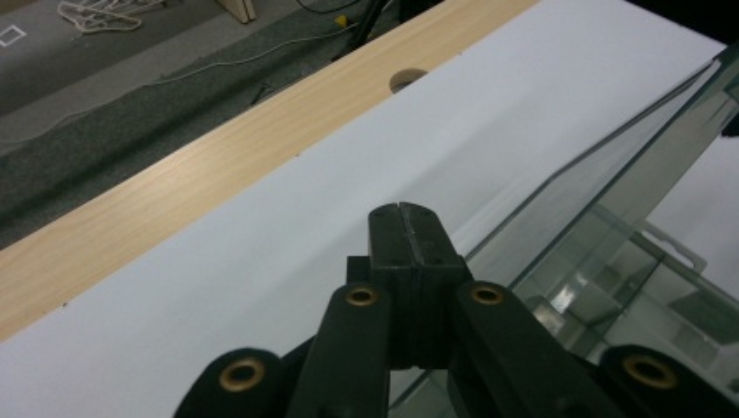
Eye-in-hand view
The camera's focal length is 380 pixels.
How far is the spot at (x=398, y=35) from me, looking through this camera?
43.6 centimeters
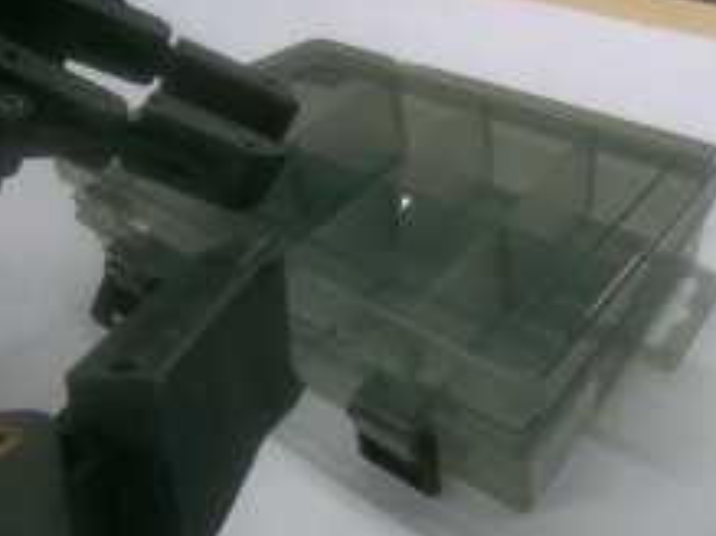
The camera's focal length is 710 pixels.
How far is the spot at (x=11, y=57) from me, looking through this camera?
18.2 centimeters
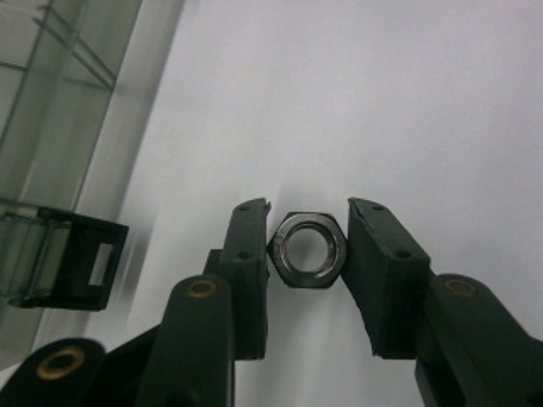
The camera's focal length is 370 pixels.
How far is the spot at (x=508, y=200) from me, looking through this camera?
12.2 centimeters
